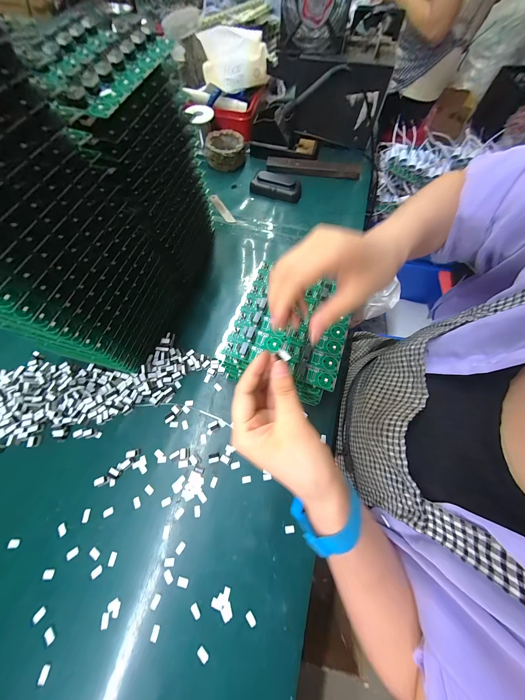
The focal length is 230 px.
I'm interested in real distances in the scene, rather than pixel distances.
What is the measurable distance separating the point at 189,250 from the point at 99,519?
0.391 m

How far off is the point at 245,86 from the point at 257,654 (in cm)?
93.7

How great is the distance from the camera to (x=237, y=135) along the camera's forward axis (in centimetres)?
50.1

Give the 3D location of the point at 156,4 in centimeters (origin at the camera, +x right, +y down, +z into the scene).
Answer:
(-37.1, -121.2, 79.3)

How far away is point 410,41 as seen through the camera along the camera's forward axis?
792mm

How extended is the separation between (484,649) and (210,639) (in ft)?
0.805

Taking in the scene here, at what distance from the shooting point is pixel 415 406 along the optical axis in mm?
221

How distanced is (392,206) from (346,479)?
102.8 centimetres

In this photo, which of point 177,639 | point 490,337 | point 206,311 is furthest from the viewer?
point 206,311

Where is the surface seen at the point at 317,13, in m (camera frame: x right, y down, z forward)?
(0.094, -0.577, 0.387)

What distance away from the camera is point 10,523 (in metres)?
0.271

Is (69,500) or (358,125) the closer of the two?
(69,500)

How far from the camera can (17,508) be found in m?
0.276

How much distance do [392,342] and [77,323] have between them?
1.565ft

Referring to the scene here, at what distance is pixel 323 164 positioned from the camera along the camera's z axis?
19.82 inches

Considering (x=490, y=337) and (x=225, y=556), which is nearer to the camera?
(x=490, y=337)

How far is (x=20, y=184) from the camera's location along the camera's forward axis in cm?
16.0

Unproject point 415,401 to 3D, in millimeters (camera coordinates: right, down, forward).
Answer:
(153, 51, 226)

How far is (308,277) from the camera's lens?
0.164m

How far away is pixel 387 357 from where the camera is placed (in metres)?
0.281

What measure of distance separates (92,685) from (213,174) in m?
0.783

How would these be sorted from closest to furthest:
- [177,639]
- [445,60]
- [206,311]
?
[177,639] → [206,311] → [445,60]

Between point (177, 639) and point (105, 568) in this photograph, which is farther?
point (105, 568)
